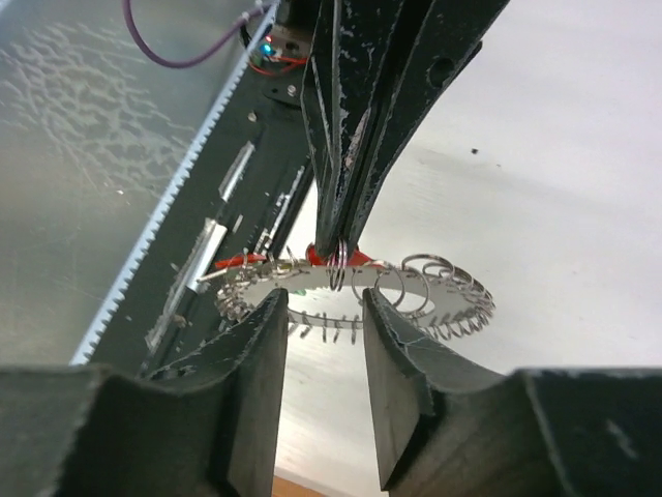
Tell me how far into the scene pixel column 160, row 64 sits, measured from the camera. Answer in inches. 18.8
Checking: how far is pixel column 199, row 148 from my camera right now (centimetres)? 43.7
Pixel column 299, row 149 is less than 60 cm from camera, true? yes
